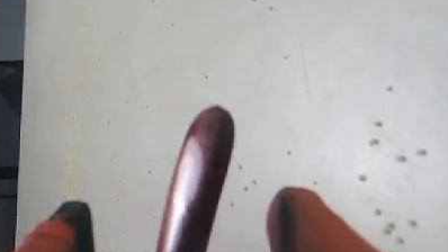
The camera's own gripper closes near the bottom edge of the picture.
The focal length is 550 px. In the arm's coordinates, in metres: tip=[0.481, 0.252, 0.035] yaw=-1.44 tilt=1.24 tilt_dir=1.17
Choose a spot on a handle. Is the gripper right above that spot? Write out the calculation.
Handle: pixel (198, 156)
Spot straight below the gripper: (187, 245)
Error right in the picture ≈ 0.007 m
Error up in the picture ≈ 0.019 m
Picture right, in the arm's axes = (cos(yaw), sin(yaw)) = (cos(-1.44), sin(-1.44)) = (0.130, -0.991)
Picture up, in the arm's axes = (-sin(yaw), cos(yaw)) = (0.991, 0.130)
Move = error right × picture right + error up × picture up = 0.007 × (0.130, -0.991) + 0.019 × (0.991, 0.130) = (0.020, -0.004) m
Goal = tip + move = (0.481, 0.252) + (0.020, -0.004) = (0.501, 0.248) m
Distance to move = √(0.020² + (-0.004)²) = 0.02040 m
Lined up (within 0.02 m)? 0.02040 ≥ 0.02, so no
